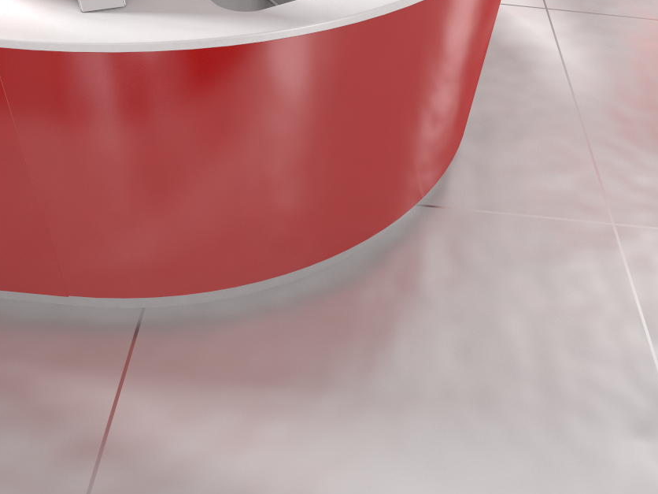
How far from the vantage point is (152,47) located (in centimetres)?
138

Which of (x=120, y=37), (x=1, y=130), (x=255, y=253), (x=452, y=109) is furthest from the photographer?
(x=452, y=109)

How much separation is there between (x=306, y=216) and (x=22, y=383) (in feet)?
2.85

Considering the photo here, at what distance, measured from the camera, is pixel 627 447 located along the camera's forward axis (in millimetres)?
1838

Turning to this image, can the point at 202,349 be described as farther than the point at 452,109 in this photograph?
No

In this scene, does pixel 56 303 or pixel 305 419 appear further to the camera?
pixel 56 303

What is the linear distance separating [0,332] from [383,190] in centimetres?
115

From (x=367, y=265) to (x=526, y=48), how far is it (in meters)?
1.57

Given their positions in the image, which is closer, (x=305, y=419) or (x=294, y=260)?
(x=305, y=419)

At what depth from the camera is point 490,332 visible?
6.77 feet

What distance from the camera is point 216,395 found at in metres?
1.84

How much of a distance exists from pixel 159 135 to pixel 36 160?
0.29m

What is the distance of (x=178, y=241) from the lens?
1785 mm

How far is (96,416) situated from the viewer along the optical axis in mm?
1772

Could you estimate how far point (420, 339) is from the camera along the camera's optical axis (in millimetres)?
2022

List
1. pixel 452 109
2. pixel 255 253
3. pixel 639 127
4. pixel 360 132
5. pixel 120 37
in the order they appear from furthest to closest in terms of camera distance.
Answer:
1. pixel 639 127
2. pixel 452 109
3. pixel 255 253
4. pixel 360 132
5. pixel 120 37

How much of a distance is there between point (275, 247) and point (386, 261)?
17.6 inches

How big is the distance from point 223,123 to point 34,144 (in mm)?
414

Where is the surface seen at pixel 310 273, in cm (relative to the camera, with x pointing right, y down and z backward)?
(-6, 8, -216)

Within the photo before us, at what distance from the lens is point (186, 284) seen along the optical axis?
1.91 m

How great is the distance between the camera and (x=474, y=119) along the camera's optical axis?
2782 mm

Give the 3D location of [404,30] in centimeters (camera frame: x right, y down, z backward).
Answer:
(18, -50, -164)

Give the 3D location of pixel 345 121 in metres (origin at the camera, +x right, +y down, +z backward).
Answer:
(0.04, -0.31, -1.72)
